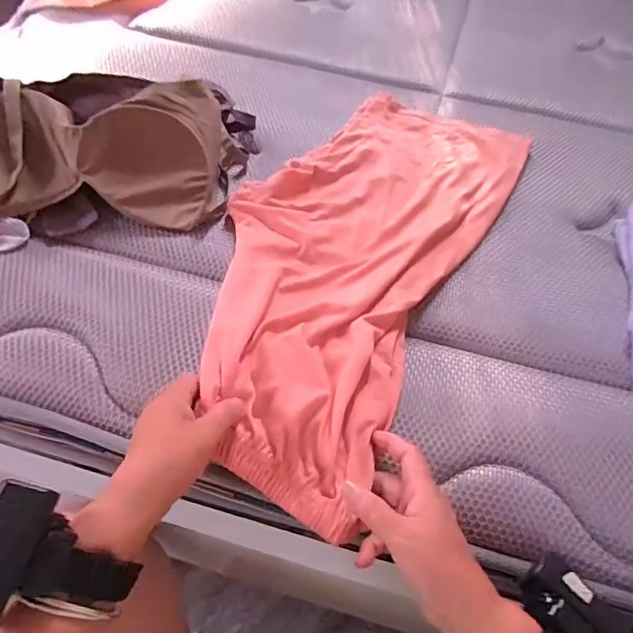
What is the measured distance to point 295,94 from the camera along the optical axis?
71.3 centimetres

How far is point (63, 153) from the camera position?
54.2cm

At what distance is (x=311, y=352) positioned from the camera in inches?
17.37

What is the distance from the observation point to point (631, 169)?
63.3 cm

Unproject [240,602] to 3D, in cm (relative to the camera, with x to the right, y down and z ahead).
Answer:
(-11.8, 44.6, 77.9)

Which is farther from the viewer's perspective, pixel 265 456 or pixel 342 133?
pixel 342 133

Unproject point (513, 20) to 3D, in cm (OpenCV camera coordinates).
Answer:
(33.1, -49.6, 88.4)

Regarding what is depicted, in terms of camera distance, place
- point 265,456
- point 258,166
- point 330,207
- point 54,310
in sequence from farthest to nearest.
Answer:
point 258,166
point 330,207
point 54,310
point 265,456

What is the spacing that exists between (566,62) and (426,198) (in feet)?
1.395

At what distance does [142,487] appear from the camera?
32.1cm

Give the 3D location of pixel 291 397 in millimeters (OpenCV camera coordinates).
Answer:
(-20, 66, 415)

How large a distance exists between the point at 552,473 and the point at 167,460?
0.996 feet

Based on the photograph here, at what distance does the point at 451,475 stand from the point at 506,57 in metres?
0.692

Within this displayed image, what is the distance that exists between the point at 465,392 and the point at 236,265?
24.6 centimetres

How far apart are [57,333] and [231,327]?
0.543 ft

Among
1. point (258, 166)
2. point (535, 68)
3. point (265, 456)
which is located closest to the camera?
point (265, 456)

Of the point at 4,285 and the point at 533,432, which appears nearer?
the point at 533,432

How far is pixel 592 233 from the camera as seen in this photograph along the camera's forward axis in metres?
0.597

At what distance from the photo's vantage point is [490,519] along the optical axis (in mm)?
393

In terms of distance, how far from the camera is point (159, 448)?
338 mm

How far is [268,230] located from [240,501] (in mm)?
278

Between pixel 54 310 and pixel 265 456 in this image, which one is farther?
pixel 54 310

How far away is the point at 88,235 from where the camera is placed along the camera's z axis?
54.9cm
